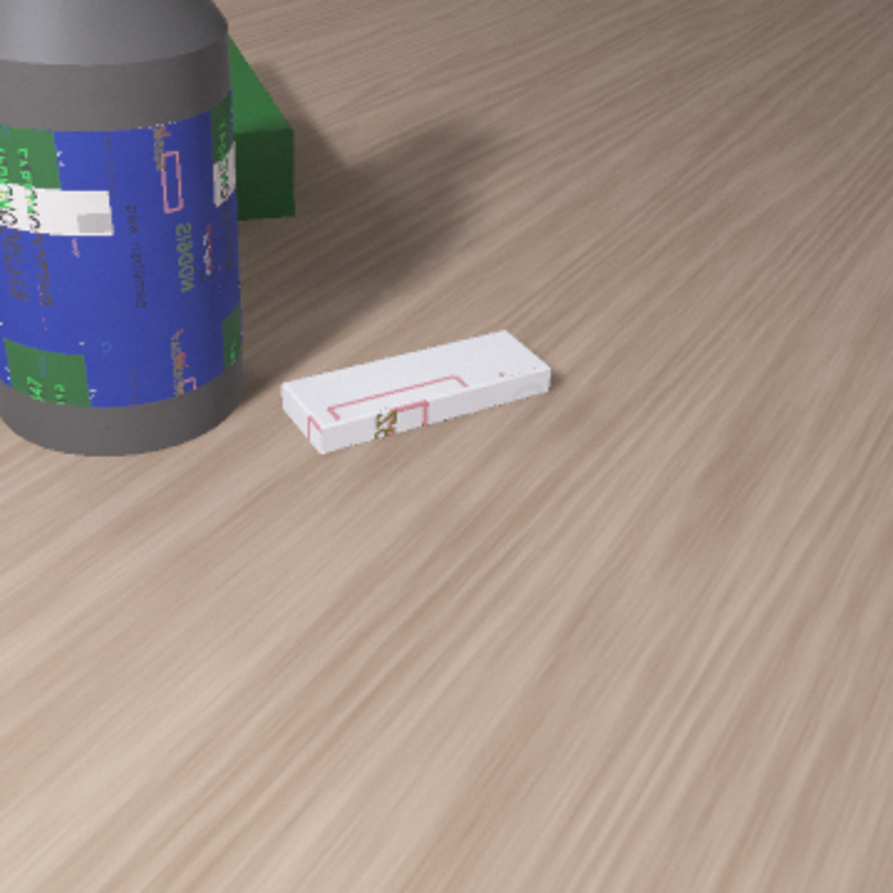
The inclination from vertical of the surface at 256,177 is 0°.
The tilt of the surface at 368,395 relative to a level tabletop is 0°.
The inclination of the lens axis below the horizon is 35°.
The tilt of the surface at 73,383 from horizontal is 90°.
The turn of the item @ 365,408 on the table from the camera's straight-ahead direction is 57°.
